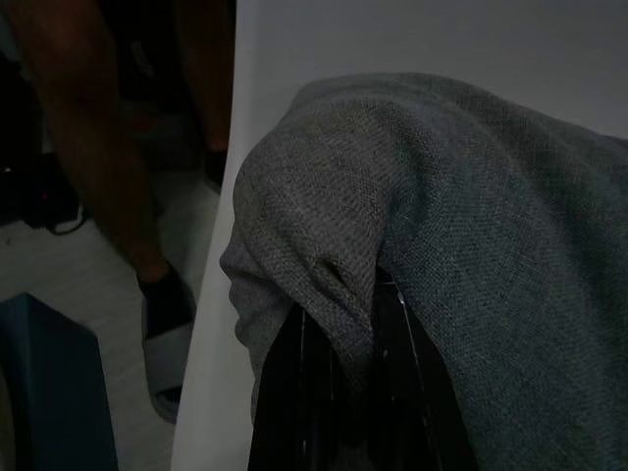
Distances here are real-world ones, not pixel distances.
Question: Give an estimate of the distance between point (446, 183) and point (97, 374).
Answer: The direct distance between point (446, 183) and point (97, 374) works out to 770 millimetres.

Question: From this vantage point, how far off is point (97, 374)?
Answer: Point (97, 374) sits 700 millimetres from the camera.

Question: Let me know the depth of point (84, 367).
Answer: The z-distance from the camera to point (84, 367) is 675 millimetres.

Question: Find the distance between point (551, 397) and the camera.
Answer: The camera is separated from point (551, 397) by 93 millimetres.

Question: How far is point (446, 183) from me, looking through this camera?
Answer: Along the camera's viewing axis, point (446, 183) is 106 millimetres out.

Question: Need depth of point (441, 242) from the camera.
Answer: Relative to the camera, point (441, 242) sits at a depth of 103 millimetres.

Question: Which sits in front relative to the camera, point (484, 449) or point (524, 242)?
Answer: Comparing point (484, 449) and point (524, 242), the smaller distance from the camera belongs to point (484, 449).

